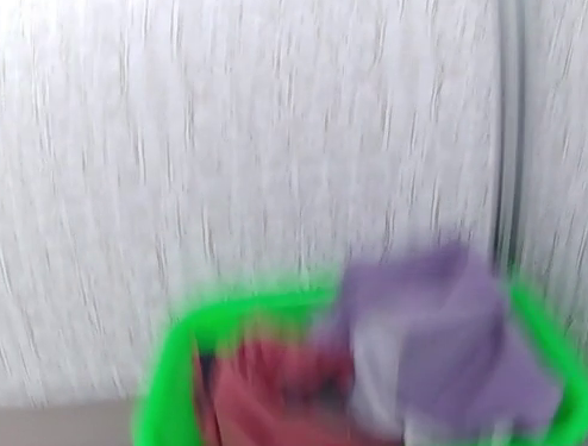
The surface at (496, 421) — depth?
328 mm
Which would the camera see as farther away: the surface at (274, 416) or the surface at (492, 243)?
the surface at (492, 243)
Looking at this photo, what's the depth of the surface at (116, 203)?
490 mm
What distance is the surface at (5, 51) from the camera at?
416 mm
In the actual world, the surface at (496, 421) is how far from the surface at (492, 243)?
274 mm
How far back from the lens is the surface at (500, 71)?
484 mm
How far apart, point to point, are the surface at (274, 416) and the surface at (20, 414)?
352 mm
